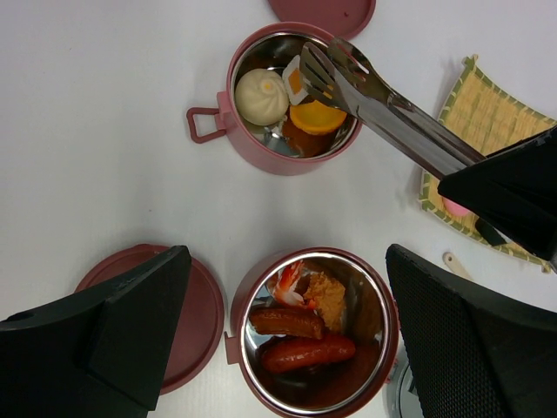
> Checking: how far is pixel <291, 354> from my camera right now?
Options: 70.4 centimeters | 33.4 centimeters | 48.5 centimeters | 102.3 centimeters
33.4 centimeters
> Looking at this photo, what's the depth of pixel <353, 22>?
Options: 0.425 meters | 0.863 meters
0.425 meters
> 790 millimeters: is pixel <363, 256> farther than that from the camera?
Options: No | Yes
No
